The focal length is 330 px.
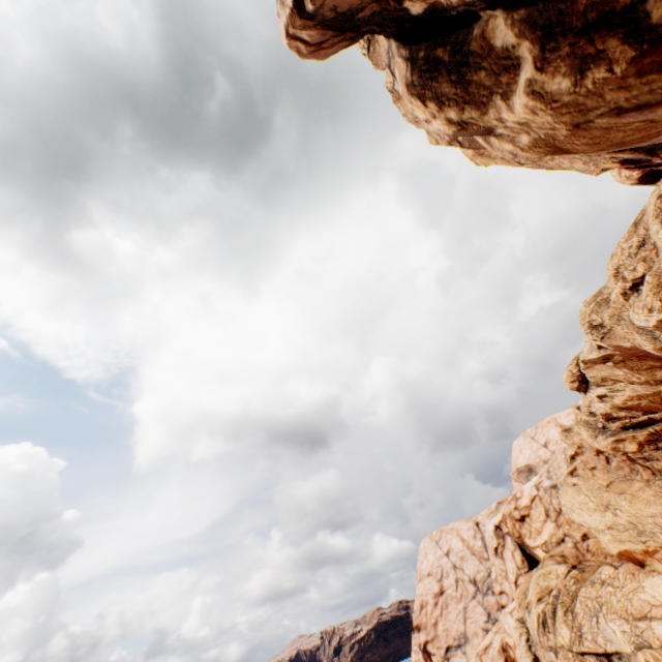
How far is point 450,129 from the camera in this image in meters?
6.76

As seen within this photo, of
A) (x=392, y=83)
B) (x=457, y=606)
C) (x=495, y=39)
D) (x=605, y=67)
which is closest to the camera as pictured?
(x=605, y=67)

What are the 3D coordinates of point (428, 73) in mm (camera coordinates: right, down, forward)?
(1938, -5096, 6562)

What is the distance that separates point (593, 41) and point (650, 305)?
1950 centimetres

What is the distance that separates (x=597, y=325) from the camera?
88.7ft

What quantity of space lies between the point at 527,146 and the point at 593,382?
124 ft

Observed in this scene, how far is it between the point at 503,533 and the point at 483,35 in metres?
85.2

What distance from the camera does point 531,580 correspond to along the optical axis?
46531 mm

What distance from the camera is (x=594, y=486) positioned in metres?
41.3

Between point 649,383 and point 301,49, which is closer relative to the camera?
point 301,49

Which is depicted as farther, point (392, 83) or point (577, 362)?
point (577, 362)

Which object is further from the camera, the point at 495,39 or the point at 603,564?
the point at 603,564

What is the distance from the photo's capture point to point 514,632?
1778 inches

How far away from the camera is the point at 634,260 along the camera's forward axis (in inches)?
794

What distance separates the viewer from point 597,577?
1582 inches

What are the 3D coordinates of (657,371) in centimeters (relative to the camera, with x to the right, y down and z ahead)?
(2710, 339, 2748)

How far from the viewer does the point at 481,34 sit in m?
5.55

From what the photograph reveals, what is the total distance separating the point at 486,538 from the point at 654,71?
89518 millimetres

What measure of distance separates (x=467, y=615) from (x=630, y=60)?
102729 millimetres

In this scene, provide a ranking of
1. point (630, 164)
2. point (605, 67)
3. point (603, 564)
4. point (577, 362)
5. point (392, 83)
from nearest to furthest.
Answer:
point (605, 67), point (392, 83), point (630, 164), point (577, 362), point (603, 564)

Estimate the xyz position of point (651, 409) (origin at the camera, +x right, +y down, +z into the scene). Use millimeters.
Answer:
(29348, 7159, 30344)

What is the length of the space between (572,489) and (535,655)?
21188 mm

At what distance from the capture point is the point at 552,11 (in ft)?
15.1
